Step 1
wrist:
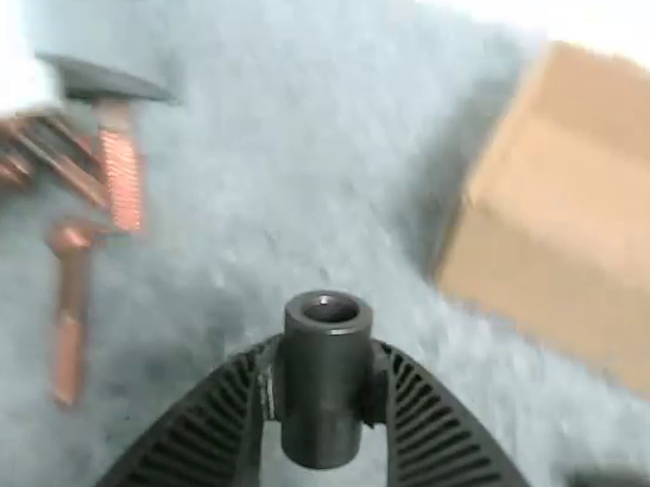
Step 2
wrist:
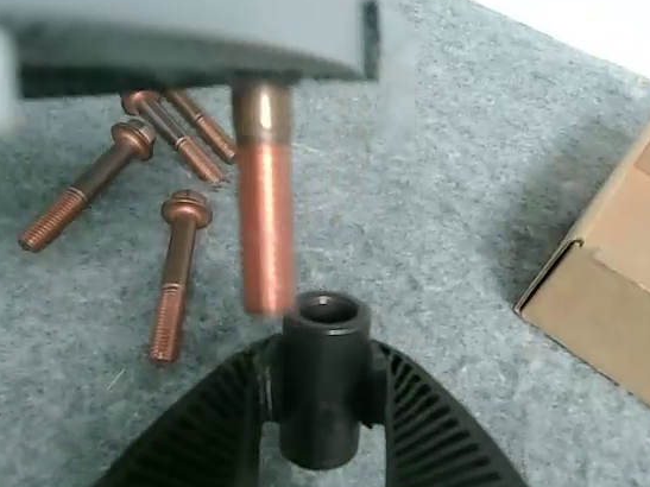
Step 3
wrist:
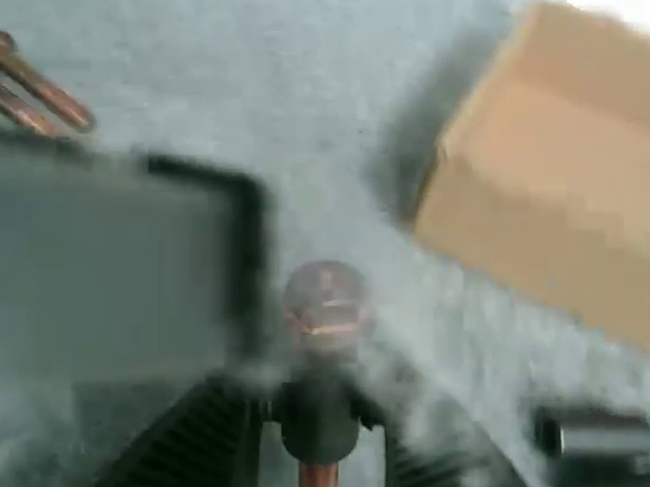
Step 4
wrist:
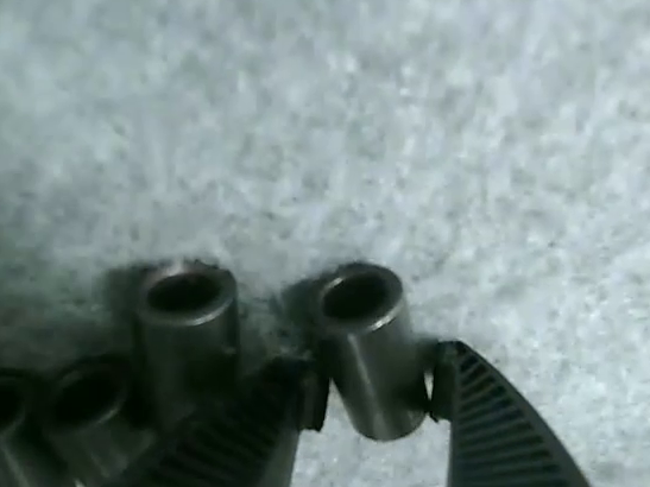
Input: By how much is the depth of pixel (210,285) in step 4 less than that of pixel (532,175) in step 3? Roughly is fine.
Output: 15 cm.
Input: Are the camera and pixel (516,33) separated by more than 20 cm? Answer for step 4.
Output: Nope.
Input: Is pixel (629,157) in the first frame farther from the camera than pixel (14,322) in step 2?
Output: Yep.
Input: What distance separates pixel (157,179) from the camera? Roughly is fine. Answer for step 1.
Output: About 25 cm.
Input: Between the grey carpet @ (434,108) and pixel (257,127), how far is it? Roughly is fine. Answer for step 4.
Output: About 3 cm.
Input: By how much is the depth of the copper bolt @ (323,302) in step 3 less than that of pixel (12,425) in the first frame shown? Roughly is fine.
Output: 8 cm.
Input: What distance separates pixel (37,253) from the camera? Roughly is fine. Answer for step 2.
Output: About 21 cm.
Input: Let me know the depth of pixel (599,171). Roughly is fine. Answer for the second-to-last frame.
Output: About 27 cm.
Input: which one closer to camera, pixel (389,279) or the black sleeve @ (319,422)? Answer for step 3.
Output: The black sleeve @ (319,422).
